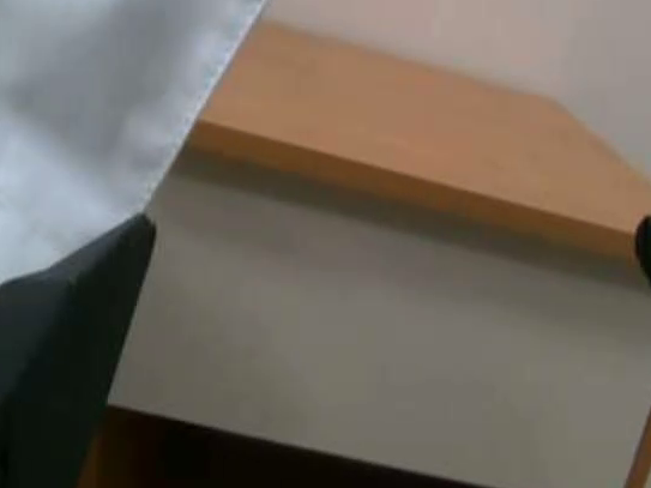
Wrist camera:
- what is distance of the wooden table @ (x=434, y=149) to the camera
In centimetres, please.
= 35.5
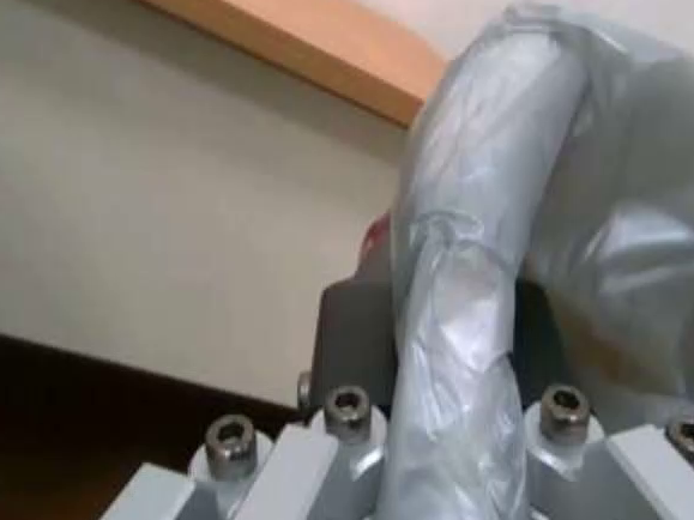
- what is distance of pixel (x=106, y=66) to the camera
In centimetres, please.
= 25.5
